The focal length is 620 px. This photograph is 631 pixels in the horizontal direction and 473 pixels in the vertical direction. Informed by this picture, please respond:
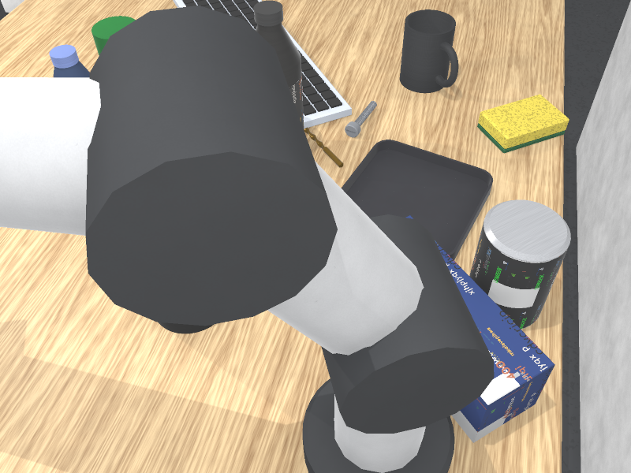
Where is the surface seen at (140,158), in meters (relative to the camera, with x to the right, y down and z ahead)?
(-0.057, -0.025, 0.204)

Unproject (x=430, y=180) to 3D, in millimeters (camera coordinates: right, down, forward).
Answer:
(137, -66, 740)

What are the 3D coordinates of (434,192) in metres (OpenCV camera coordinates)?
(0.139, -0.051, 0.726)

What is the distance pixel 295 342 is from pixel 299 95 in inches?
11.07

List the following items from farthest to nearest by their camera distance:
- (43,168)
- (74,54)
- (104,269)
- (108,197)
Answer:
(74,54) > (43,168) > (104,269) > (108,197)

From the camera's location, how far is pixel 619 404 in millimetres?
974

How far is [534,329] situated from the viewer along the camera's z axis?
600mm

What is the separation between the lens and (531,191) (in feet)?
2.393

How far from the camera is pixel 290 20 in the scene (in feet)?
3.318

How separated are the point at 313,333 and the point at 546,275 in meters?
0.294

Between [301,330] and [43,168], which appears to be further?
[301,330]

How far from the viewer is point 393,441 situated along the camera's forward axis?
1.425 feet

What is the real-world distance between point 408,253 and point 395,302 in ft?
0.169

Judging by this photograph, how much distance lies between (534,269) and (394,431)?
0.217 meters

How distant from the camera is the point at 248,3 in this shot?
101.9cm

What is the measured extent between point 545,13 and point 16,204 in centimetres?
96.6

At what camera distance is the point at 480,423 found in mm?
497

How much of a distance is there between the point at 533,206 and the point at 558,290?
0.121 metres

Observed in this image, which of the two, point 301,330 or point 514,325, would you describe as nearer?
point 301,330

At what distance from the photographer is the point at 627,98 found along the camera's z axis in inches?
50.07

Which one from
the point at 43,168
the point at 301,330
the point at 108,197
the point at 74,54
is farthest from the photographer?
the point at 74,54

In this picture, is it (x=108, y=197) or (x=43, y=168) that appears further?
(x=43, y=168)

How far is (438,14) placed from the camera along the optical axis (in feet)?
2.771
